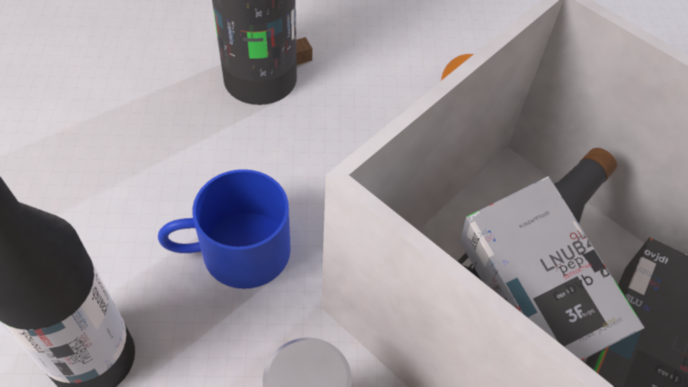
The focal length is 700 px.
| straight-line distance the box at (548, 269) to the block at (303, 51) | 45.9 centimeters |
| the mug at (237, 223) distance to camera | 72.3 centimeters |
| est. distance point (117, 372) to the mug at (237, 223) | 19.0 centimeters |
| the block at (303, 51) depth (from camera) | 84.3 centimeters |
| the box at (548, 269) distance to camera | 49.2 centimeters |
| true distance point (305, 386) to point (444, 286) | 12.9 centimeters |
